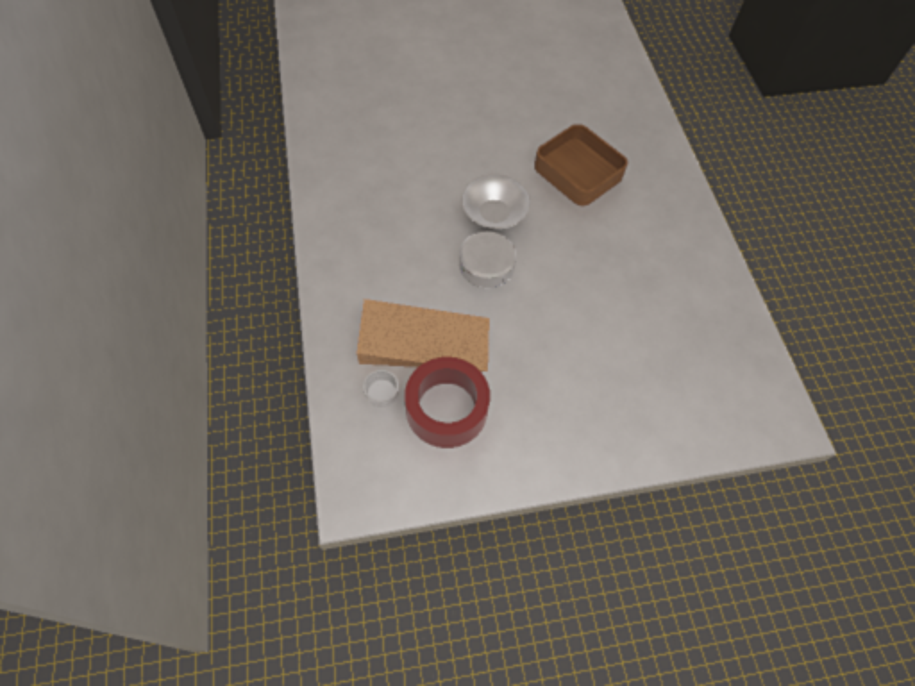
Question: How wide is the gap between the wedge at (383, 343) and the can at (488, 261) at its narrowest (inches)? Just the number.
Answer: 2

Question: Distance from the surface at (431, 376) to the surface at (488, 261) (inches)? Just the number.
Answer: 8

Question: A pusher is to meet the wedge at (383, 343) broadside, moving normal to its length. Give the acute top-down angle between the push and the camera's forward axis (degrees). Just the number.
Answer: 3

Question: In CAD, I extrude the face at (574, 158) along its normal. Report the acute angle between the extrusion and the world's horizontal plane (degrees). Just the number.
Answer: 90

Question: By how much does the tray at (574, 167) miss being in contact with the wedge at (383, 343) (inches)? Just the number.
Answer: 10

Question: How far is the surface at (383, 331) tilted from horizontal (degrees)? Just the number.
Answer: 10

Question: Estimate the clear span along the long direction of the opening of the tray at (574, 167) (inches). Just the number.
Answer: 4

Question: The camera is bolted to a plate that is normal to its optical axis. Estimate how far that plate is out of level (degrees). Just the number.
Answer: 29

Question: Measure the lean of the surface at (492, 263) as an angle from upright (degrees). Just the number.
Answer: 89

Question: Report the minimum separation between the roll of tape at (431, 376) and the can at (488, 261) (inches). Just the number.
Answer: 6

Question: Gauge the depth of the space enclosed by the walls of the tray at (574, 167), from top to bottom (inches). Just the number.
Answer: 1

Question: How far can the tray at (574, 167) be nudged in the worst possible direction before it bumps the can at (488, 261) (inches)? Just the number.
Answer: 6

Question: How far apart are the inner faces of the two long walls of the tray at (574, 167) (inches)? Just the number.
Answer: 4

